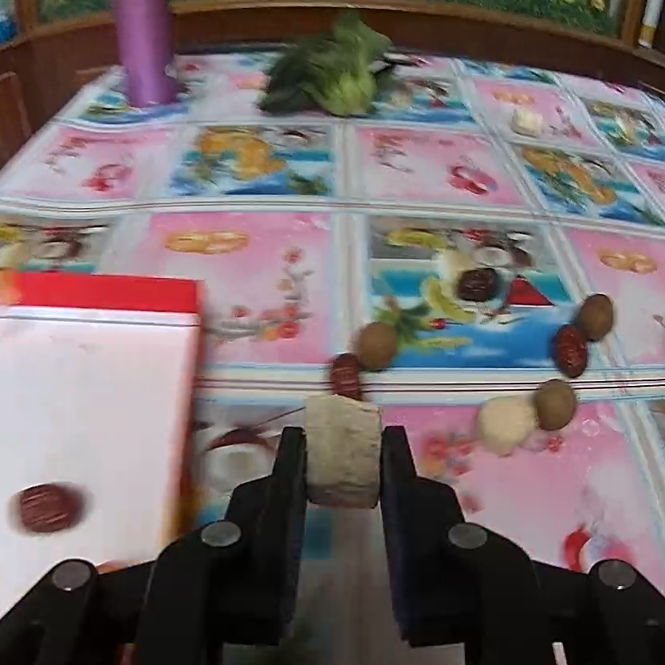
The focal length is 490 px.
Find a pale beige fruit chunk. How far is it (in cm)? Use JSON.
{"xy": [343, 457], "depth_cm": 10.9}
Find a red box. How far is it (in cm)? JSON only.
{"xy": [186, 305], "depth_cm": 23.4}
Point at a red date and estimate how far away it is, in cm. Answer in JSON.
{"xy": [50, 509], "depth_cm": 15.0}
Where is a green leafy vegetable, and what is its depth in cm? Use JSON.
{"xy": [337, 74], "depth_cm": 40.7}
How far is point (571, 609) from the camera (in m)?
0.063
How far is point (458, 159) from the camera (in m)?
0.394
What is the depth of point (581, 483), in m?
0.191
